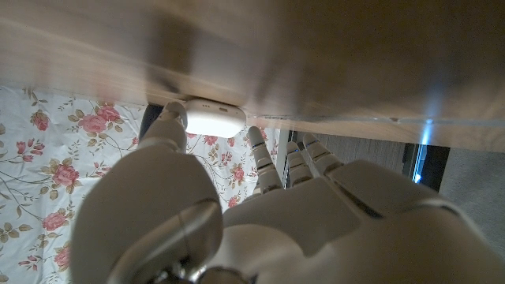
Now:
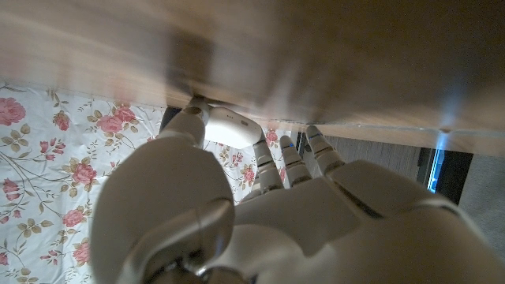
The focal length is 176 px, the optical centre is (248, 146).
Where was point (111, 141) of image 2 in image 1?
[94, 141]
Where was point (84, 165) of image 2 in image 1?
[66, 166]
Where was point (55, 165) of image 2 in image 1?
[34, 166]
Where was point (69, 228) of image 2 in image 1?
[49, 232]
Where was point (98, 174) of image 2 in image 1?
[80, 175]
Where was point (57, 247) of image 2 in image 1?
[36, 252]
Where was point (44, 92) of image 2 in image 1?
[21, 91]
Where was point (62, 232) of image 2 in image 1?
[42, 236]
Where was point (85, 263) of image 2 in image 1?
[68, 269]
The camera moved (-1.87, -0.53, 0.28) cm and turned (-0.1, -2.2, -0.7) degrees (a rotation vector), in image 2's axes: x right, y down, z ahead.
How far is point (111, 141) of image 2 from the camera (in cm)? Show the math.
Match in image 1: (94, 141)
Lens distortion: small
With the camera's turn undone = (94, 141) rotated by (0.1, 2.2, 0.7) degrees = (106, 139)
Parallax in x = 106 - 111 = -5 px, too small to triangulate
Estimated depth ≈ 55.2 cm
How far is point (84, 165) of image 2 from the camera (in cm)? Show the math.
Match in image 1: (66, 166)
Lens distortion: small
With the camera's turn undone = (66, 166) rotated by (0.1, 2.2, 0.7) degrees = (79, 163)
Parallax in x = 79 - 84 = -5 px, too small to triangulate
Estimated depth ≈ 52.7 cm
